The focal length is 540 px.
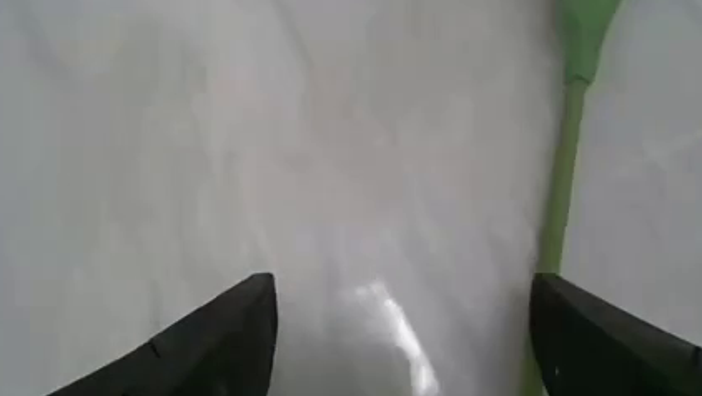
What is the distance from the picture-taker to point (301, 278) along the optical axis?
108mm

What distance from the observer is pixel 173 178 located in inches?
4.44

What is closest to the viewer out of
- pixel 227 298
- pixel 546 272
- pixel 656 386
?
pixel 656 386

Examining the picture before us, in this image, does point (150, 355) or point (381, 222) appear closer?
point (150, 355)

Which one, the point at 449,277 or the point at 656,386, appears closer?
the point at 656,386

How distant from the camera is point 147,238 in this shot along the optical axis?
0.355ft

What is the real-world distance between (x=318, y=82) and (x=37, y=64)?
0.063 metres

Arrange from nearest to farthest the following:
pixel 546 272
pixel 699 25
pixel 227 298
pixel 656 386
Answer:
1. pixel 656 386
2. pixel 227 298
3. pixel 546 272
4. pixel 699 25

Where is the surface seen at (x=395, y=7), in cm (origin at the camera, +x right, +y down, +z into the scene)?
(1.1, -4.6, 13.0)

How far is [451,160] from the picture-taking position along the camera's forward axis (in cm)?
11.7

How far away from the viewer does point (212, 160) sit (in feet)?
0.375

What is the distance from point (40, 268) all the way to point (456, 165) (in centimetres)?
8.7

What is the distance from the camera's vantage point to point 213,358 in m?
0.071

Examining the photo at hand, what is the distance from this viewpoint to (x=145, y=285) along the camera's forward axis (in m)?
0.105

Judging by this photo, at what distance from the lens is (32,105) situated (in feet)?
0.383

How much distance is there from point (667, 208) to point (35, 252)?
0.132 meters

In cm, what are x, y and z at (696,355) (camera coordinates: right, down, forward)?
(4.7, 2.1, 7.1)

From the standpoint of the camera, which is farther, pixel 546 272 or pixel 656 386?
pixel 546 272

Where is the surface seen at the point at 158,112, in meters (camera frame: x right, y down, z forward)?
(-0.042, -0.019, 0.118)

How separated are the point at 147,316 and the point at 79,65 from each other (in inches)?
2.32

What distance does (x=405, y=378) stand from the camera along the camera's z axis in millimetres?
102

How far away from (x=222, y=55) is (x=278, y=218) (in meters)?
0.041
